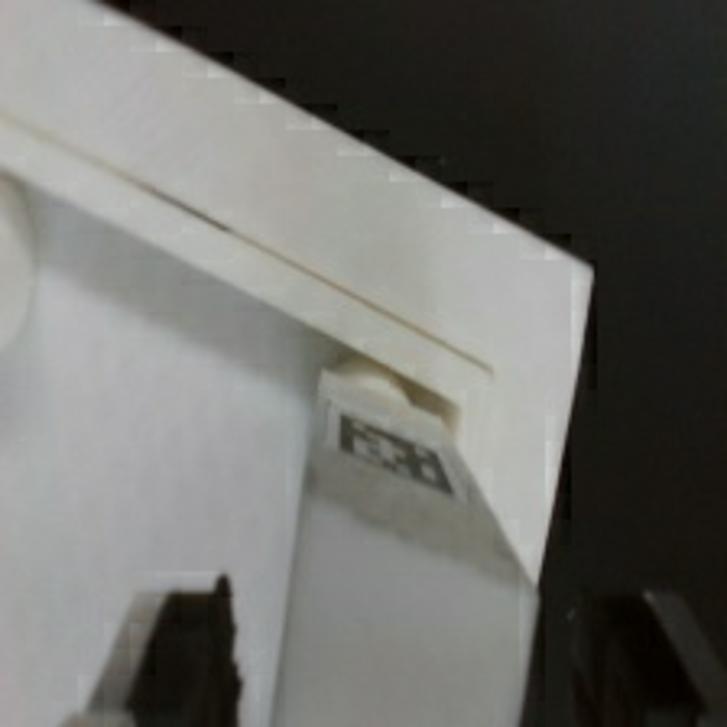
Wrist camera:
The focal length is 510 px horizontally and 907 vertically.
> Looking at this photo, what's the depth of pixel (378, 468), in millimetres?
81 millimetres
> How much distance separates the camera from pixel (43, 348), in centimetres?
14.9 centimetres
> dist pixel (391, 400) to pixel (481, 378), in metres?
0.024 metres
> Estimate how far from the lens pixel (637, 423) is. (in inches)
6.4 inches
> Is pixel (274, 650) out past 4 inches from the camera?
yes
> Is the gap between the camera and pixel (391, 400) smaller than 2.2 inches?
no
